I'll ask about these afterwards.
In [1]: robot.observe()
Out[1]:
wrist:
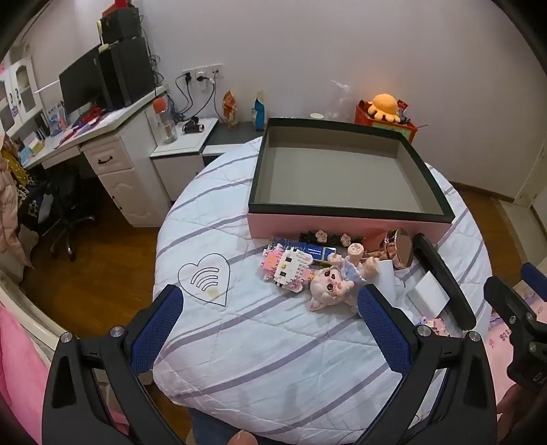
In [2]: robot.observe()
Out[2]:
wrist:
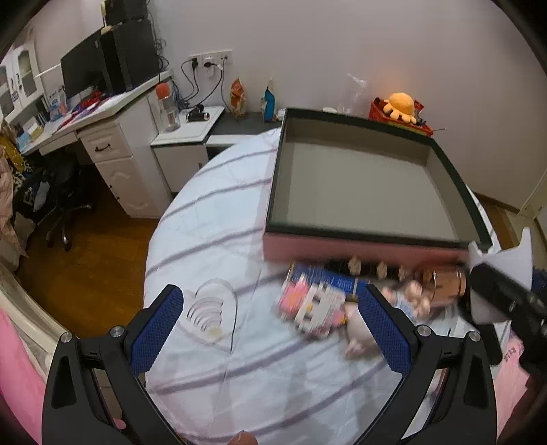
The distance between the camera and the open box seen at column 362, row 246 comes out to 168 mm.
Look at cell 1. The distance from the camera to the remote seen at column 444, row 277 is 182 mm.
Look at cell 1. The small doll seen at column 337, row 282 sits 193 mm from the camera.
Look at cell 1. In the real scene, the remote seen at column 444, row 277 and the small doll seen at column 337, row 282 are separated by 147 mm, point to point.
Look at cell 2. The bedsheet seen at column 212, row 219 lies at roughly 236 mm from the camera.
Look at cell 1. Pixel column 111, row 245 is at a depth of 1137 mm.
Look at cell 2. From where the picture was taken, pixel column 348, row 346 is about 148 mm away.
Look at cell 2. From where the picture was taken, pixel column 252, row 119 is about 1017 mm away.
